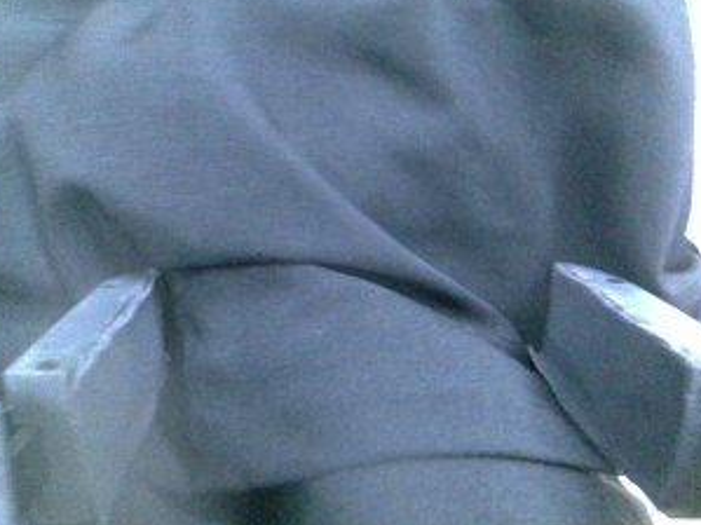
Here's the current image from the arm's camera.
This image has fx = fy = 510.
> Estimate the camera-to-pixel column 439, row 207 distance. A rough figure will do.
4 in
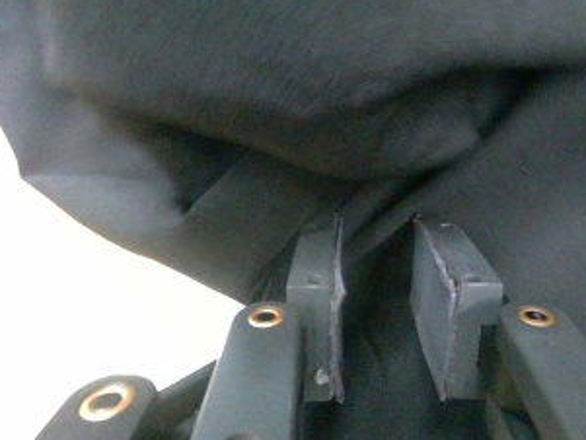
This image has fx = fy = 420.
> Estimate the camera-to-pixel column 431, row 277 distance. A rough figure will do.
3 in
